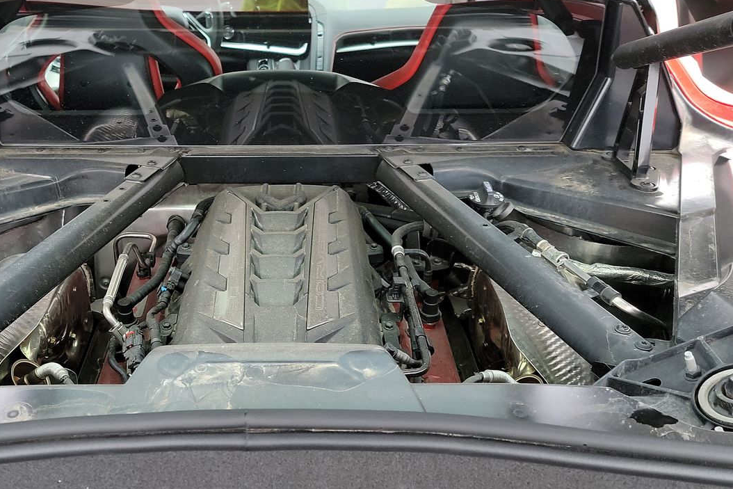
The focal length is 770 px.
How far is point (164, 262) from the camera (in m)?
1.222
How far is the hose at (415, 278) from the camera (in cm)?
122.7
